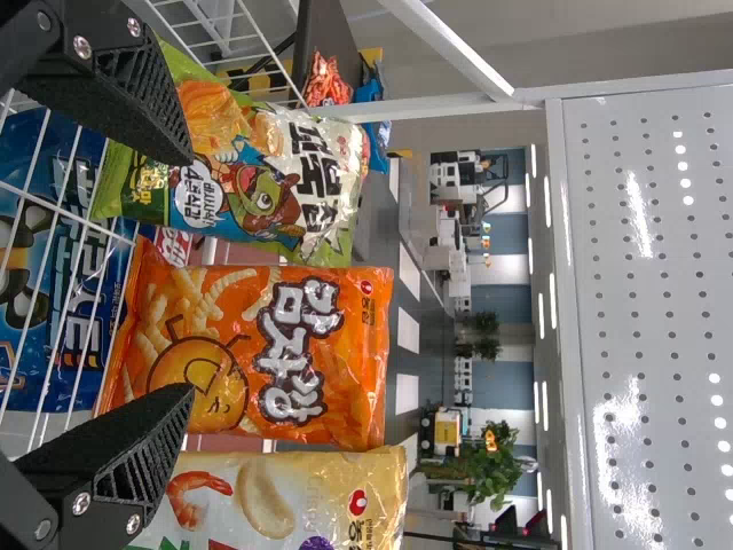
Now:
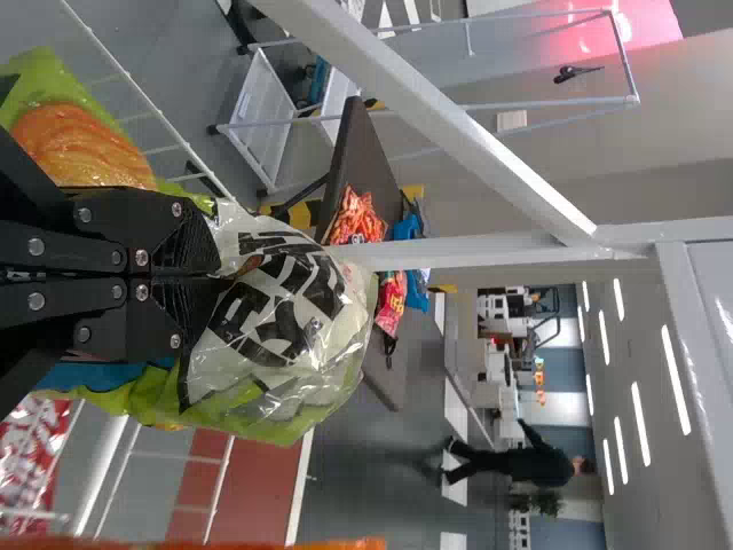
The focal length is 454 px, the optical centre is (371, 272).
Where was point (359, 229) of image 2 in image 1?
[328, 94]
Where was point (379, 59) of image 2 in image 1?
out of view
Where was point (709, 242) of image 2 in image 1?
[574, 98]
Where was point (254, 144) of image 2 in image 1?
[204, 2]
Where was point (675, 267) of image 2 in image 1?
[553, 114]
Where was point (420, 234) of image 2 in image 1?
[380, 97]
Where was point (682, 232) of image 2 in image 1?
[561, 92]
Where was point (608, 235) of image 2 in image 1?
[520, 94]
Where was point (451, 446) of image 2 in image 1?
[406, 304]
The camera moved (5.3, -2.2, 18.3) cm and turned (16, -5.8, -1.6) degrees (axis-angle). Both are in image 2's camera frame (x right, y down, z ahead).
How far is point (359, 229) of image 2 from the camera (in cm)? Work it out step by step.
Match in image 1: (328, 94)
Lens distortion: small
With the camera's turn undone = (328, 94) rotated by (-16, 5.8, 1.6) degrees = (379, 229)
Shift in x = 379 - 359 = 20 px
Pixels from centre = 379 - 371 = 8 px
Depth = (focal length · move right - pixels from centre · move ahead) / shift = (454 · 5.3 - 8 · 18.3) / 20 = (2406.2 - 146.4) / 20 = 2259.8 / 20 = 113.0 cm
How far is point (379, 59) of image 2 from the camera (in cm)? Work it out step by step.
Match in image 1: out of view, so can't triangulate
Depth ≈ 18.3 cm
